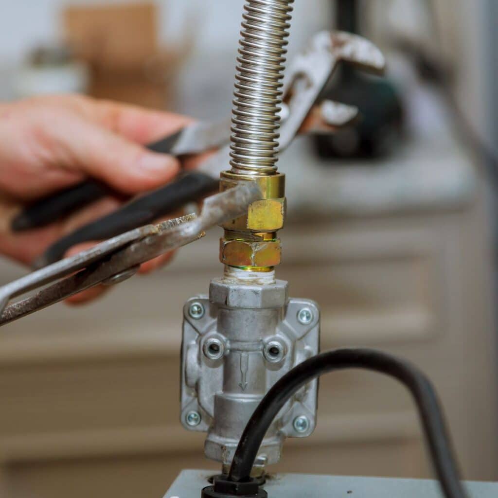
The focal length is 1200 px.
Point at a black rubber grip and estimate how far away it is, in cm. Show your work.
Pixel: (136, 213)
Edge pixels: (38, 259), (217, 179)
Apparent size = √((217 − 38)² + (259 − 179)²) = 196 px
Real size ≈ 11.0 cm
Distance from the camera = focal length × real size / apparent size = 1200 × 11.0 / 196 = 67.3 cm
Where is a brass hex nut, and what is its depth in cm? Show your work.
Pixel: (261, 208)
Edge pixels: (252, 177), (267, 231)
Apparent size = √((267 − 252)² + (231 − 177)²) = 56 px
Real size ≈ 2.4 cm
Distance from the camera = focal length × real size / apparent size = 1200 × 2.4 / 56 = 51.4 cm
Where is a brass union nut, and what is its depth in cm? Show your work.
Pixel: (250, 253)
Edge pixels: (220, 252), (281, 254)
Apparent size = √((281 − 220)² + (254 − 252)²) = 61 px
Real size ≈ 2.6 cm
Distance from the camera = focal length × real size / apparent size = 1200 × 2.6 / 61 = 51.1 cm
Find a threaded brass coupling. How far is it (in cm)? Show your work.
Pixel: (255, 225)
Edge pixels: (247, 269), (264, 176)
Apparent size = √((264 − 247)² + (269 − 176)²) = 95 px
Real size ≈ 4.0 cm
Distance from the camera = focal length × real size / apparent size = 1200 × 4.0 / 95 = 50.5 cm
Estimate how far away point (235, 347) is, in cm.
50.8
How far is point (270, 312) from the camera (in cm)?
51.0
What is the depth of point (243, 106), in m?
0.510
